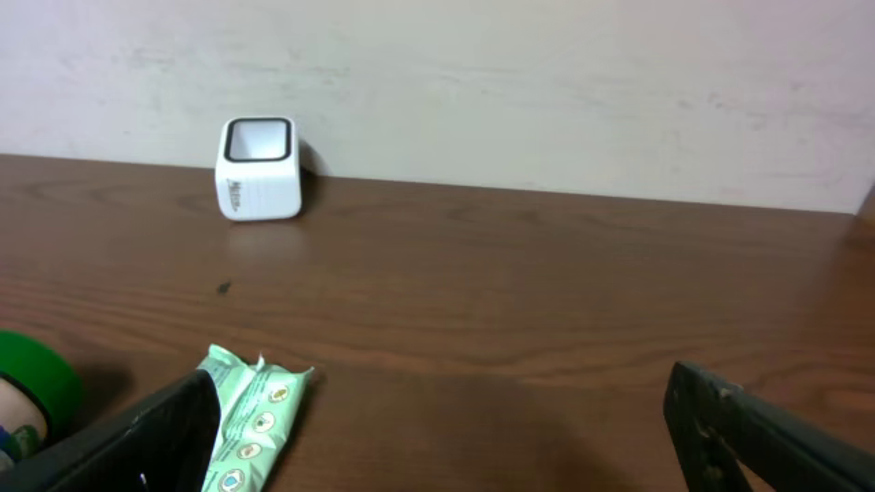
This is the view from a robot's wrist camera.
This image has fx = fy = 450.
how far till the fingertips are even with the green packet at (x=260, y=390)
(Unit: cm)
About 13.4 cm
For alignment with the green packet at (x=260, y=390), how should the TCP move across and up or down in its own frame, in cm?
Left by 10.6 cm, down by 12.1 cm
